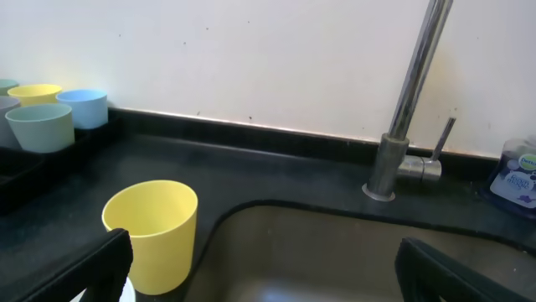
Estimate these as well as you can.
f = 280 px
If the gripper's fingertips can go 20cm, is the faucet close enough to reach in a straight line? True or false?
false
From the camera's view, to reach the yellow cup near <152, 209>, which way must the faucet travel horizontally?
left
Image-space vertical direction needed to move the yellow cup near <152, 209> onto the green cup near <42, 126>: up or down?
up
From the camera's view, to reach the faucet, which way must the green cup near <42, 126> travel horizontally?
right
